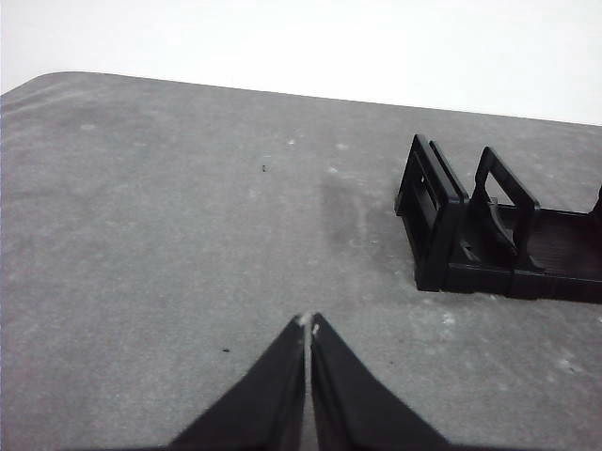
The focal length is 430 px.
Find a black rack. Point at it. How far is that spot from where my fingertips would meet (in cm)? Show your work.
Where the fingertips would meet: at (311, 328), depth ≈ 12.3 cm
Black rack: at (475, 258), depth ≈ 31.9 cm
Ahead = object depth - fingertip depth = 31.9 - 12.3 = 19.6 cm
Right of the fingertips ≈ 12.4 cm
Down from the fingertips ≈ -0.5 cm
Distance = √(ahead² + right² + down²) = √(19.6² + 12.4² + (-0.5)²) = 23.2 cm
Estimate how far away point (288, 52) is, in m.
0.68
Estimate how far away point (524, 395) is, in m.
0.25
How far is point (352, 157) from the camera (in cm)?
51.5
